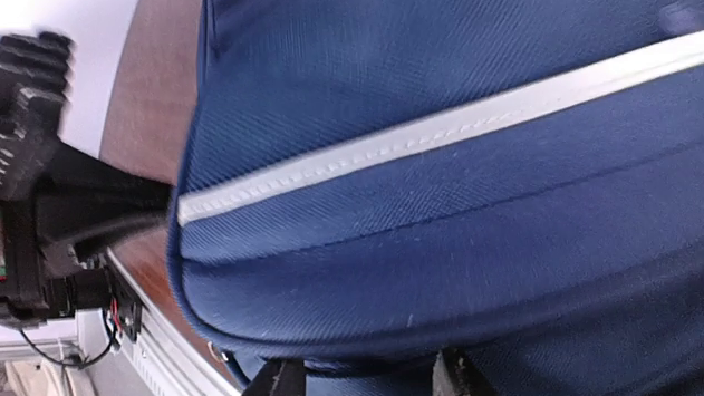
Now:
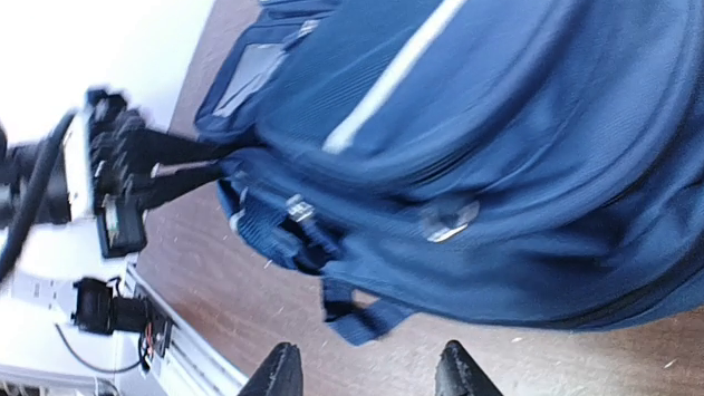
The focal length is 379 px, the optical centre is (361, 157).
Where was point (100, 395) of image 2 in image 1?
[66, 357]
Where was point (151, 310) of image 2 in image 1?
[114, 284]
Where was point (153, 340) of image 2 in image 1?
[121, 320]
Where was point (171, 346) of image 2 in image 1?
[143, 330]
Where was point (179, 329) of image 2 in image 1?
[150, 314]
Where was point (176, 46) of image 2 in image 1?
out of view
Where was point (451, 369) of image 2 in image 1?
on the gripper
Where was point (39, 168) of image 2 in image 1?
out of view
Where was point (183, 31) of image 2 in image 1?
out of view
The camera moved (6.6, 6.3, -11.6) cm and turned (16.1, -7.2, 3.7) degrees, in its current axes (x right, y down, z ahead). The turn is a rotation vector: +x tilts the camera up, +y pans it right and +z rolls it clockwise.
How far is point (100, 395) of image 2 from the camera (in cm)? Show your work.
Same point in image 1: (66, 357)
Lens distortion: too large to triangulate
Depth ≈ 56.6 cm
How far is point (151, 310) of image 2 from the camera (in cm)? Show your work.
Same point in image 1: (114, 284)
Lens distortion: too large to triangulate
Depth ≈ 51.3 cm
